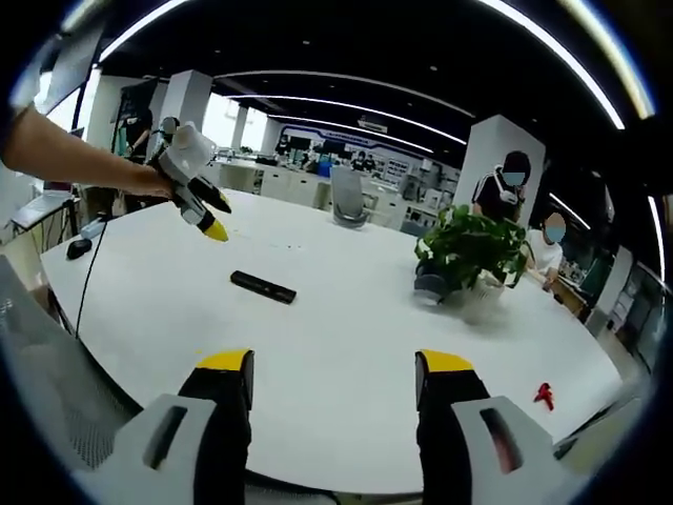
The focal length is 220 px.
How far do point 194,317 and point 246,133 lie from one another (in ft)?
18.904

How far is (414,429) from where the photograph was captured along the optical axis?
0.740 feet

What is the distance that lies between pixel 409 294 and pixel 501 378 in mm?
345

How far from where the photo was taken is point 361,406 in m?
0.258

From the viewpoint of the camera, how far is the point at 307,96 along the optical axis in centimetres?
373.5

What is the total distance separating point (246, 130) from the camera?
4.698 meters

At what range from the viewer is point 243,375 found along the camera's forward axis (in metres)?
0.088

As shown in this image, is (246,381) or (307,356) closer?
(246,381)

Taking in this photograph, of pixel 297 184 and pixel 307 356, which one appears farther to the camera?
pixel 297 184

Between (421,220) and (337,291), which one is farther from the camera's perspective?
(421,220)

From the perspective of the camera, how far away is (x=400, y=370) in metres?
0.334

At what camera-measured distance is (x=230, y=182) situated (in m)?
3.072

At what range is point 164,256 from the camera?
0.450 m

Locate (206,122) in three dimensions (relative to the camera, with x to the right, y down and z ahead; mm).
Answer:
(-2823, -2891, 3669)

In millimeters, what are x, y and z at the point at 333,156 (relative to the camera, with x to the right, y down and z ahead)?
(-24, -2273, 4837)

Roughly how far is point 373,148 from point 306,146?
1611mm

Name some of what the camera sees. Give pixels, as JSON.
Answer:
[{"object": "bare forearm", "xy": [63, 160]}]

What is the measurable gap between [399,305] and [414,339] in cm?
11.8
